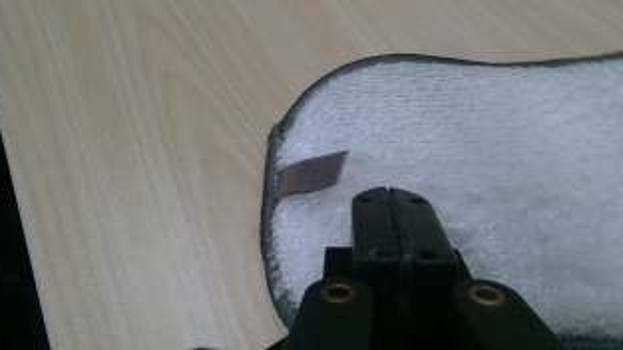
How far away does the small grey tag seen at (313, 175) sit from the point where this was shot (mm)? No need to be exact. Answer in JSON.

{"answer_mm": 143}

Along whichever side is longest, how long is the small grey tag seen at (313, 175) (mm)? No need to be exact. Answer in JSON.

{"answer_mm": 21}

